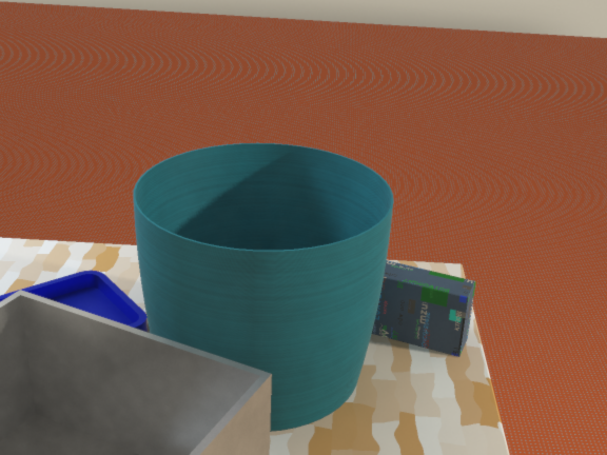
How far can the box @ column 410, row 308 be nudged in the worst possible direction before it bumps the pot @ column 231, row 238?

1 centimetre

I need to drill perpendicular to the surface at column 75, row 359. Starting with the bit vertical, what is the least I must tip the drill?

90°

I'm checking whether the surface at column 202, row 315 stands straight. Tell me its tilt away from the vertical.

4°

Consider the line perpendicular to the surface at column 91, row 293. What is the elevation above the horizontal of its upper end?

89°

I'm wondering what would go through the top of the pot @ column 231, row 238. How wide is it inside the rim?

22 centimetres

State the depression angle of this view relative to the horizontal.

27°

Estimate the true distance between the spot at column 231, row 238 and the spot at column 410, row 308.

20 centimetres

